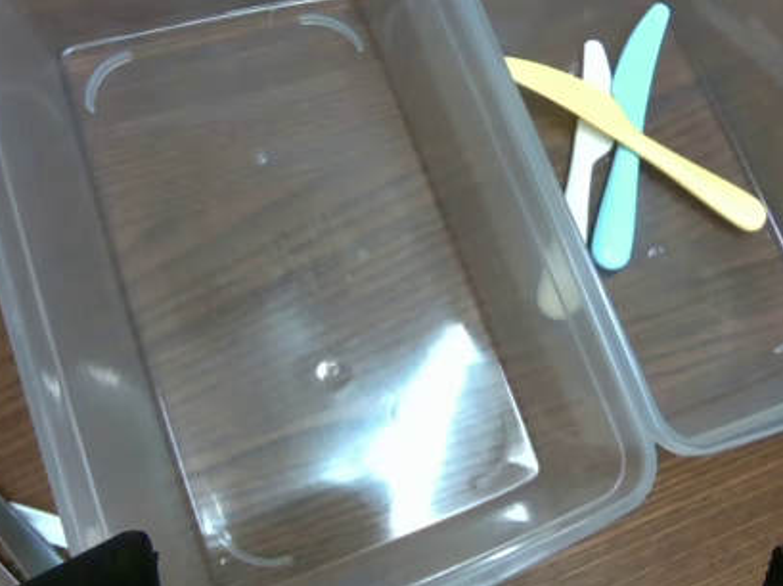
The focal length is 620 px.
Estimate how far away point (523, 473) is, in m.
0.307
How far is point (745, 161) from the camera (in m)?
0.369
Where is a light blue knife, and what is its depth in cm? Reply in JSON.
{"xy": [638, 62], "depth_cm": 36.4}
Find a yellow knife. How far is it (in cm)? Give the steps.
Location: (573, 94)
Edges: (513, 57), (765, 221)
Apparent size = sqrt((765 - 513)^2 + (221 - 57)^2) = 301 px
True size ≈ 16.8 cm
Depth = focal length * true size / apparent size = 620 * 16.8 / 301 = 34.6 cm
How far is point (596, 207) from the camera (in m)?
0.347
